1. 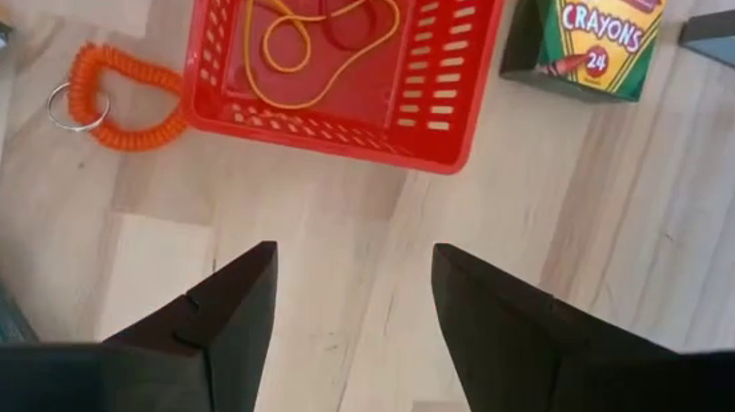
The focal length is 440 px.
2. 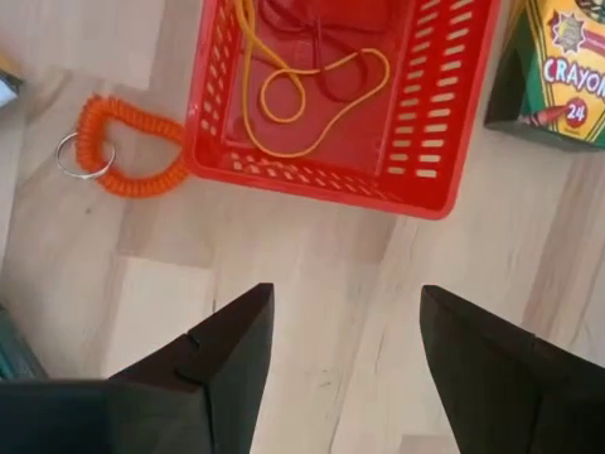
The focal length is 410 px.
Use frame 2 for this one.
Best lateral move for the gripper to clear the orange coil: right.
